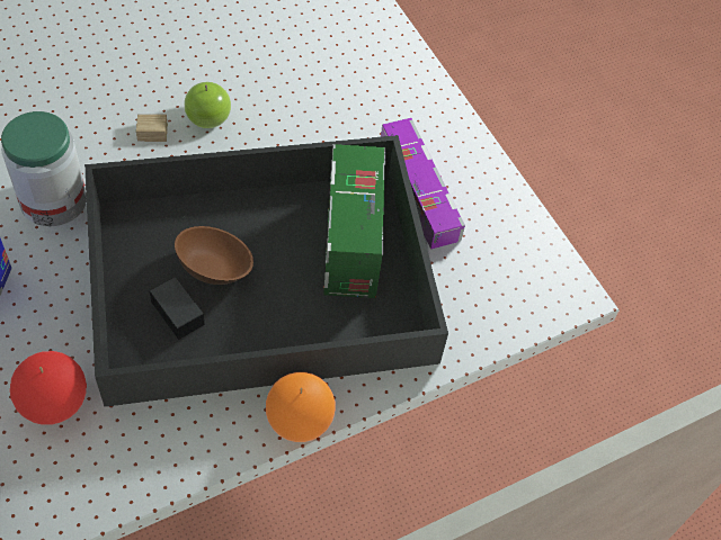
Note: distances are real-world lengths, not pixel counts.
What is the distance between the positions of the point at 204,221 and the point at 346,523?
75.3 cm

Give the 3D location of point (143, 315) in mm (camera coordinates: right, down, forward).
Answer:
(-264, 56, 1288)

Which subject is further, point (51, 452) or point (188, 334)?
point (188, 334)

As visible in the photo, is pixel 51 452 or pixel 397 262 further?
pixel 397 262

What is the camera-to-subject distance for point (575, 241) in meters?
2.262

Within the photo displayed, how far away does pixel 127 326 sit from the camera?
50.31 inches

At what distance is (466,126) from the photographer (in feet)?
4.898

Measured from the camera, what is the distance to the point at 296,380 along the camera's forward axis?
117.8 centimetres

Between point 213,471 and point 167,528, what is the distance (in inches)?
28.85

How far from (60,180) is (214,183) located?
0.200 m

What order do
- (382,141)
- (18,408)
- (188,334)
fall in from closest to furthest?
(18,408) < (188,334) < (382,141)

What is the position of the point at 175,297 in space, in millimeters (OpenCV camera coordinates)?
(-223, 33, 1272)

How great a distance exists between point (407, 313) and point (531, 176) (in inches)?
44.00

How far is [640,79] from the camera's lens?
2538 mm

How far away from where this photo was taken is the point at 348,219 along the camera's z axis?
1265 millimetres

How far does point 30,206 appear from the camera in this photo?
1.315 metres

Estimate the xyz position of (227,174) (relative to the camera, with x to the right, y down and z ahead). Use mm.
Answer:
(-173, -124, 1372)

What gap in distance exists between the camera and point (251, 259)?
131.9 centimetres

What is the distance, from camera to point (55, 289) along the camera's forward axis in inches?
51.29

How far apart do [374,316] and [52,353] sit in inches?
15.17

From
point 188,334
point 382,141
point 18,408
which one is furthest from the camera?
point 382,141

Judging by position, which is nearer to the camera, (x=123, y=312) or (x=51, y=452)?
(x=51, y=452)

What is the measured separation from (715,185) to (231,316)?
1.462 meters
